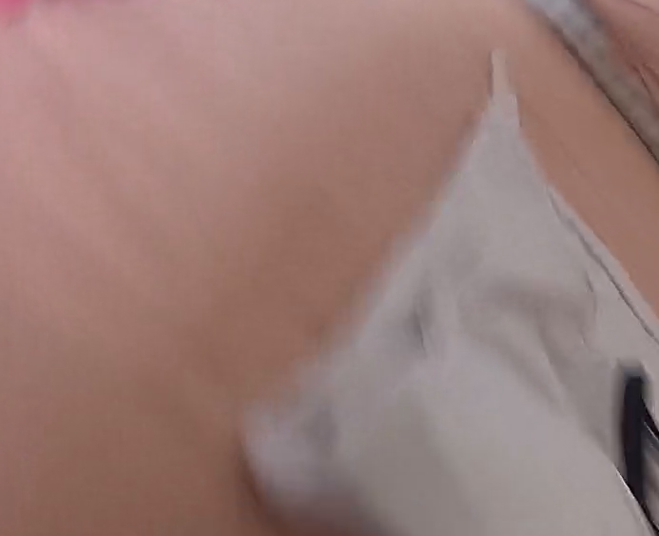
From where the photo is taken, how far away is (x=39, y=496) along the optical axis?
11.0 cm

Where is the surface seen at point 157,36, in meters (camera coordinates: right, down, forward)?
(-0.066, -0.094, 0.213)

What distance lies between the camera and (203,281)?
6.57 inches

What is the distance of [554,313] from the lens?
0.279m

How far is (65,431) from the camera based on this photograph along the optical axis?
0.122m

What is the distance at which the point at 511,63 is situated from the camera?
0.443 m

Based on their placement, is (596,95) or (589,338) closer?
(589,338)

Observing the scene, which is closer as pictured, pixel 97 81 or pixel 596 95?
pixel 97 81

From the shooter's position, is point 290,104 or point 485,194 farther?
point 485,194

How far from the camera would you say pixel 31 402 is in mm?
121

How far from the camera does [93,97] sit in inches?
7.06

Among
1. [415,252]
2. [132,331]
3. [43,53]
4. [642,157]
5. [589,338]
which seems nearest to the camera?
[132,331]

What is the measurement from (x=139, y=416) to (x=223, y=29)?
0.176m

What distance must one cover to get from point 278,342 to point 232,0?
17.7 centimetres

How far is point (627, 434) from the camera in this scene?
270mm

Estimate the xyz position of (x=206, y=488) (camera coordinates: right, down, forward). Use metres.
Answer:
(-0.031, 0.053, 0.135)

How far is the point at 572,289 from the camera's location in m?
0.301

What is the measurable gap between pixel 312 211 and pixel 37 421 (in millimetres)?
120

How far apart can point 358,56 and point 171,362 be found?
0.675 feet

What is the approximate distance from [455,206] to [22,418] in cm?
20.7

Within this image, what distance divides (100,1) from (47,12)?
0.98 inches

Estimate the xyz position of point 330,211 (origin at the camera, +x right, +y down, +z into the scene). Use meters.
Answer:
(0.000, -0.021, 0.214)

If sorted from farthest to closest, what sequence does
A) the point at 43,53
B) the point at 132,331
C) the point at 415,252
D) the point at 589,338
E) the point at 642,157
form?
the point at 642,157 → the point at 589,338 → the point at 415,252 → the point at 43,53 → the point at 132,331
